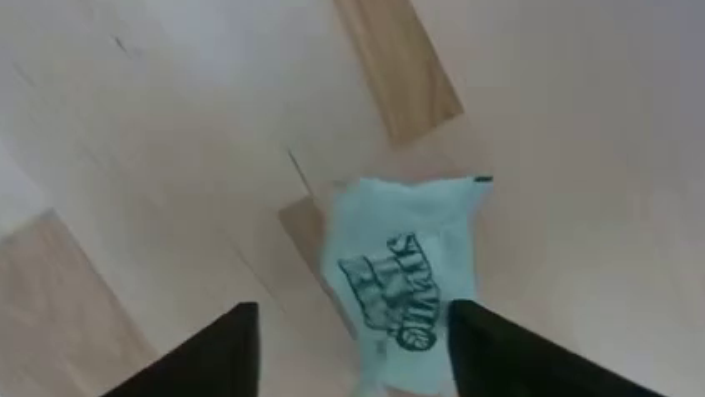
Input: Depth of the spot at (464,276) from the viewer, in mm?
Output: 109 mm.
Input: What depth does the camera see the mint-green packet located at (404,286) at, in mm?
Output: 107 mm.
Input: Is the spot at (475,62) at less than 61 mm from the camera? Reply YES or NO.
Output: NO.
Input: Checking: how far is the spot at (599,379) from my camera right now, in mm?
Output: 73 mm.
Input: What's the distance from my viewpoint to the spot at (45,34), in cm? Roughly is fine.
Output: 10 cm.
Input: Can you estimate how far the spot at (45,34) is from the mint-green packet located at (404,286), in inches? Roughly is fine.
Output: 3 in.
